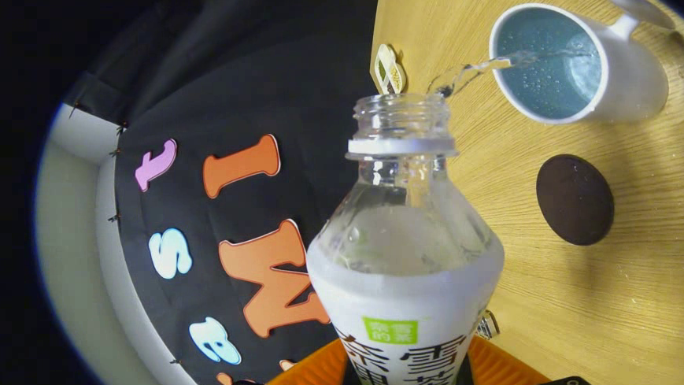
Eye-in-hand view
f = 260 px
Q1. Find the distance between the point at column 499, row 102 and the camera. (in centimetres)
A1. 25.5

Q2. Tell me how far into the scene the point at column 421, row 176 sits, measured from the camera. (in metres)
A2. 0.069

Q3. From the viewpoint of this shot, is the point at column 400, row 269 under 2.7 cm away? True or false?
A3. false

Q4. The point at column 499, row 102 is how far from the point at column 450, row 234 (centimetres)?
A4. 28.5

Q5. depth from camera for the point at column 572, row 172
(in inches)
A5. 6.7

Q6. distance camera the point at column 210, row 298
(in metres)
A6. 0.754

